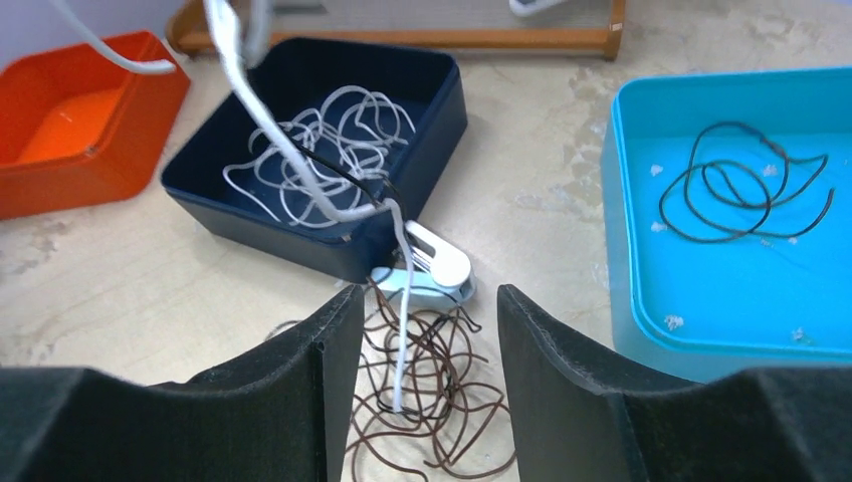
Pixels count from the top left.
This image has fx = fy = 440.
What advance is still needed to bring the fingertips level with the teal bin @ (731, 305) in centimetres? Answer: About 5.1 cm, forward only.
Tell me the sideways distance I'd have to cover to line up with the navy tray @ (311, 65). Measure in centimetres. Answer: Maybe 11.5 cm to the left.
What forward advance puts the fingertips level with the white stapler @ (445, 281) in centimetres? Answer: That'd be 7.1 cm.
Relative to where the hand is now, is the teal bin left or right? Answer: Confirmed: right.
Along the gripper's forward direction, how far do the fingertips have left to the navy tray in centimetres? Answer: 31.3 cm from the fingertips.
